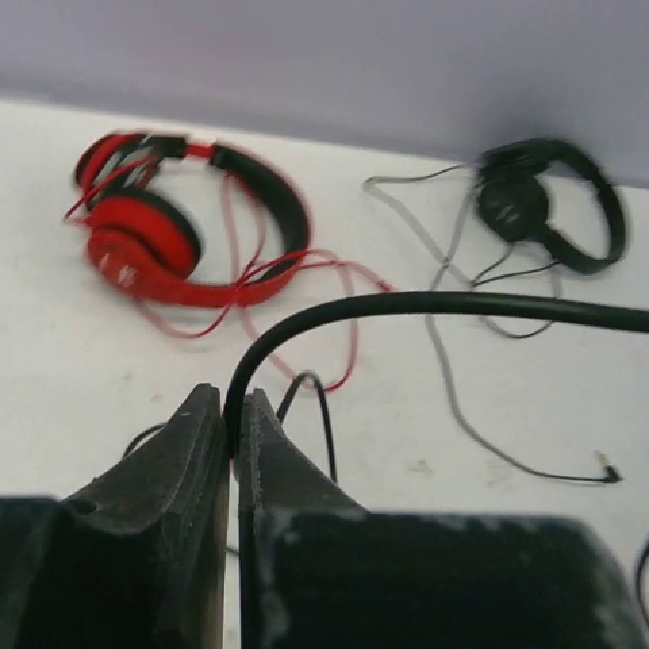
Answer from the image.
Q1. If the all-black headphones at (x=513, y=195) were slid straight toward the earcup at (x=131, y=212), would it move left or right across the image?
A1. Left

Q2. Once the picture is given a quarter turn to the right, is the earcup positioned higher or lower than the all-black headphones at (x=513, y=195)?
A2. Higher

